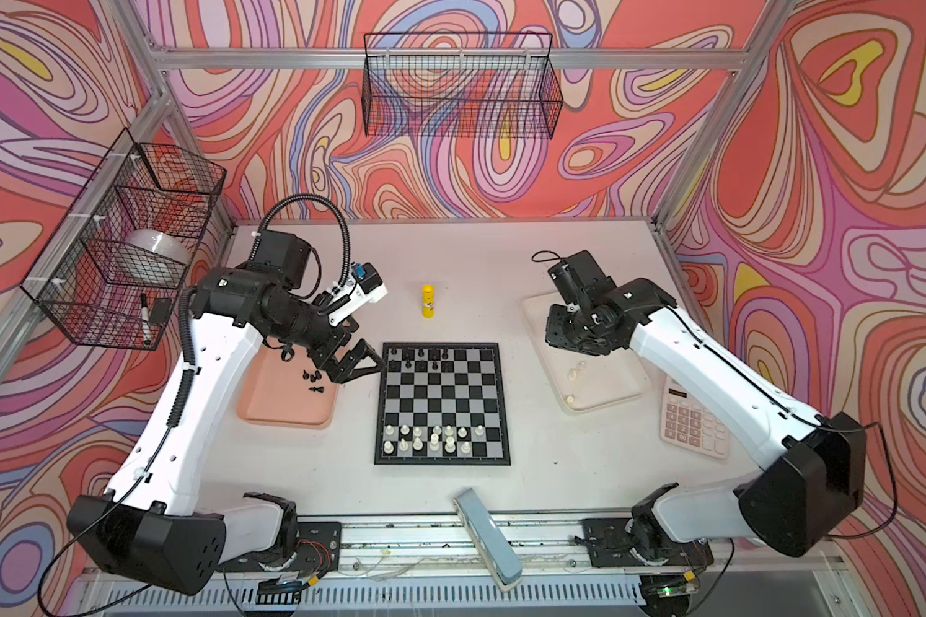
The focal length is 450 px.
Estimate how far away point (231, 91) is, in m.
0.982
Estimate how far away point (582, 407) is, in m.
0.881
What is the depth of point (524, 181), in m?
1.203
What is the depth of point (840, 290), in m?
0.734
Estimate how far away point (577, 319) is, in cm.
66.6
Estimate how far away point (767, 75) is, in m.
0.910
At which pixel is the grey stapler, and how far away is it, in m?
(497, 553), 0.695 m
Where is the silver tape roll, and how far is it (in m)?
(159, 243), 0.749 m
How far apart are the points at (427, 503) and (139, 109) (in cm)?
92.9
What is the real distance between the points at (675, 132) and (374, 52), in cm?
73.2
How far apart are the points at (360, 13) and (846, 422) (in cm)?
94.2
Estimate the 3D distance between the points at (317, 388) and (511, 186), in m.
0.701
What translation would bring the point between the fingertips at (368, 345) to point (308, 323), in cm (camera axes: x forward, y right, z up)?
-11.2, -6.3, 4.9
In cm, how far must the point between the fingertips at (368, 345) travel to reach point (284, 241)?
22.4
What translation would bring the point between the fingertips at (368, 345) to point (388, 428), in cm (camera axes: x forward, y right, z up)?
14.7, 1.9, -18.1
